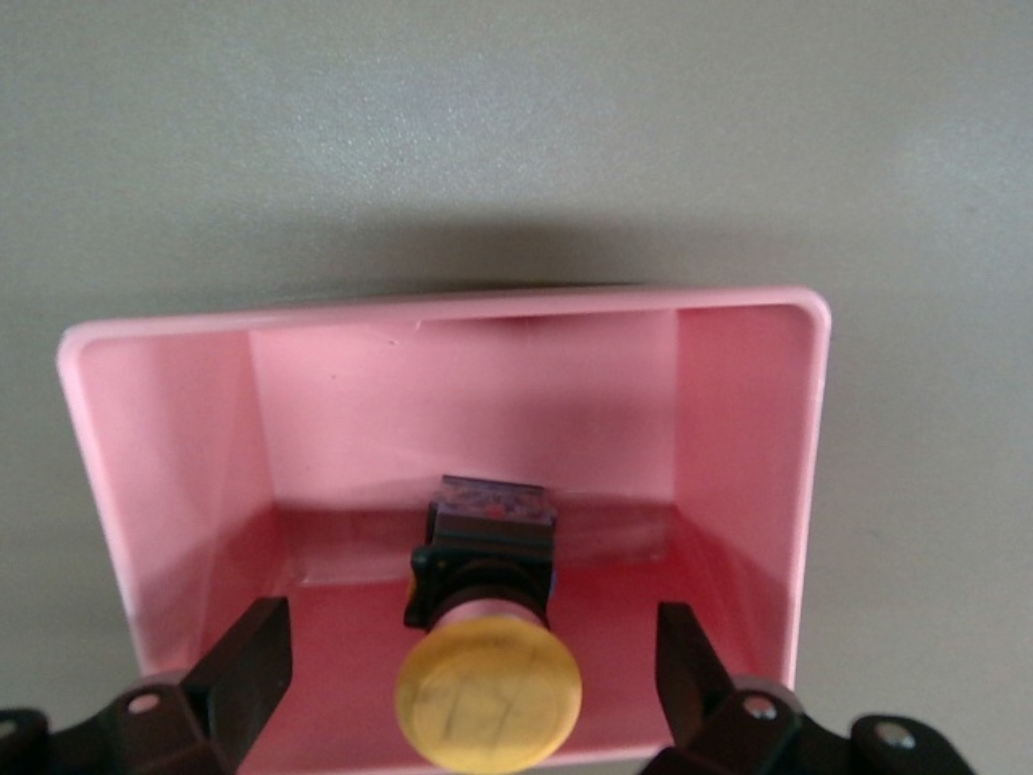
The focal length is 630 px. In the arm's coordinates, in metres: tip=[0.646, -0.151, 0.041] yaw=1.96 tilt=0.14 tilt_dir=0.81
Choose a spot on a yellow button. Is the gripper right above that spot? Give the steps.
Yellow button: at (488, 696)
Where the gripper would land: (479, 617)
Offset right in the image: about 0.002 m
Offset up in the image: about 0.008 m (measured parallel to the ground, though from here the point appears below the landing spot)
Image right, in the arm's axes = (cos(yaw), sin(yaw)) = (cos(1.96), sin(1.96)) = (-0.379, 0.925)
Image up, in the arm's axes = (-sin(yaw), cos(yaw)) = (-0.925, -0.379)
Move = offset right * image right + offset up * image up = 0.002 * (-0.379, 0.925) + 0.008 * (-0.925, -0.379) = (-0.008, -0.001) m
Target = tip + move = (0.646, -0.151) + (-0.008, -0.001) = (0.638, -0.152) m
Length of the move = sqrt((-0.008)^2 + (-0.001)^2) = 0.008 m
Lined up (within 0.02 m)? 0.008 < 0.02, so yes
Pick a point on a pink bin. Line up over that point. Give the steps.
Pink bin: at (743, 469)
Where the gripper would land: (479, 617)
Offset right in the image: about 0.068 m
Offset up in the image: about 0.039 m
Image right, in the arm's axes = (cos(yaw), sin(yaw)) = (cos(1.96), sin(1.96)) = (-0.379, 0.925)
Image up, in the arm's axes = (-sin(yaw), cos(yaw)) = (-0.925, -0.379)
Move = offset right * image right + offset up * image up = 0.068 * (-0.379, 0.925) + 0.039 * (-0.925, -0.379) = (-0.062, 0.048) m
Target = tip + move = (0.646, -0.151) + (-0.062, 0.048) = (0.584, -0.103) m
Length of the move = sqrt((-0.062)^2 + 0.048^2) = 0.078 m
Lined up before moving (within 0.02 m)? 0.078 >= 0.02, so no
